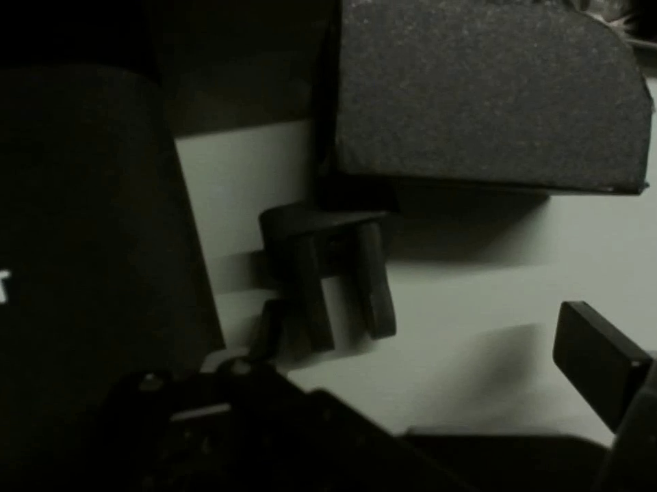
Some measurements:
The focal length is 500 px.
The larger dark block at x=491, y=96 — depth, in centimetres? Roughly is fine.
12 centimetres
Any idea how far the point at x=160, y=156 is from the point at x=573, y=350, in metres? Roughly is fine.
0.13 metres
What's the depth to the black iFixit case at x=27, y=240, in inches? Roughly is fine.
5 inches
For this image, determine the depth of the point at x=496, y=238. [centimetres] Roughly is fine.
18 centimetres
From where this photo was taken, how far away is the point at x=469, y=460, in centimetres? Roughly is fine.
9 centimetres
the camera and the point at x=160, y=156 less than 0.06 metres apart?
No
